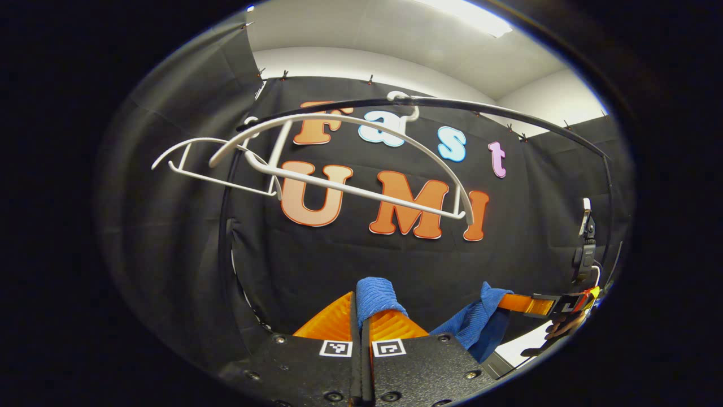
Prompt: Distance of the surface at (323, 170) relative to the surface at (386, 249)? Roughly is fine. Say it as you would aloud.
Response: Five hundred millimetres

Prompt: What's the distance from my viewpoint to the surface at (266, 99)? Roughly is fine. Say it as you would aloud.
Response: Eight hundred eight millimetres

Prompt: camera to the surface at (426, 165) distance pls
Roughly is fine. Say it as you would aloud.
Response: Eight hundred thirty-three millimetres

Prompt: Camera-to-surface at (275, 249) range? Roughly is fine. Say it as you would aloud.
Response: Seven hundred ninety millimetres

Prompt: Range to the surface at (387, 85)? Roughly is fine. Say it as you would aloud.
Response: Eight hundred seventy-five millimetres

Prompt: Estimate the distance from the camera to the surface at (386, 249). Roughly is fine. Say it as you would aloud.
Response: Eight hundred six millimetres

